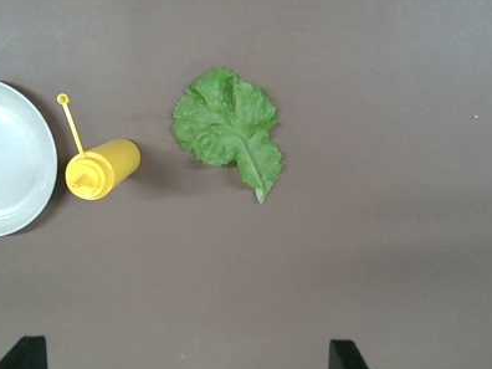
how much do i slide the jaws over and up or down so they're lined up on the lettuce leaf
Use centimetres. No need to be exact. Use a full sentence. Answer: For the TCP to aim directly at the lettuce leaf, the required in-plane correction is 2 cm to the right and 8 cm up.
Along the viewing direction, how far away is the lettuce leaf (centimetres)? No need to be exact. Answer in a sentence. Answer: The distance between the camera and the lettuce leaf comes out to 57 cm.
